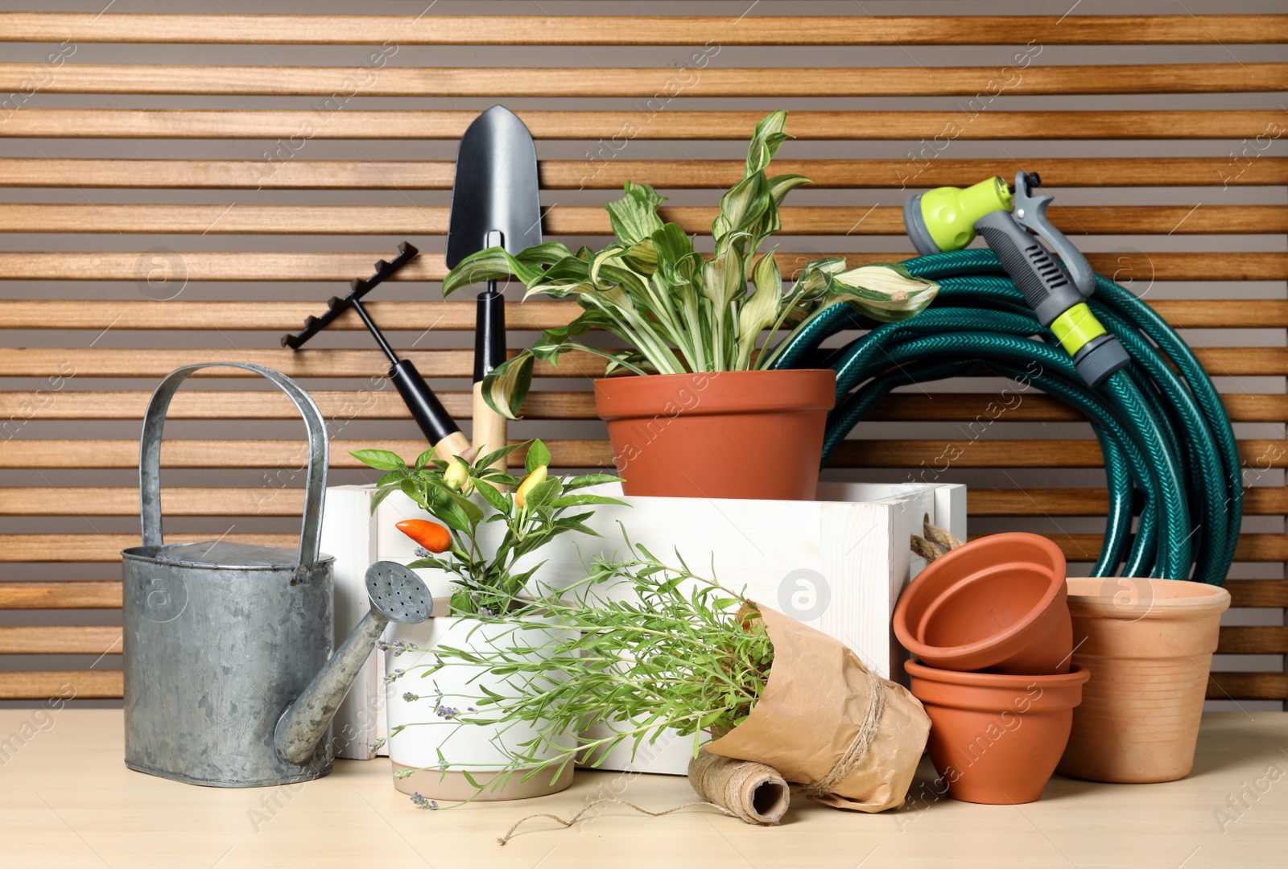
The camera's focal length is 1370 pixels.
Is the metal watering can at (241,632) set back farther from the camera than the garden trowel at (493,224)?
no
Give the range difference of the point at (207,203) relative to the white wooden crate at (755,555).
27.9 centimeters
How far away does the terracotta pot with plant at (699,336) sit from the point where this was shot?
84.8 centimeters
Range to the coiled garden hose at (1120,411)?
93.4 centimeters
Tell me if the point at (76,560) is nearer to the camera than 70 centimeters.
no
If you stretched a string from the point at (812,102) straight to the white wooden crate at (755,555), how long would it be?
43.5 centimeters
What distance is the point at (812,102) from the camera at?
106.2 centimeters
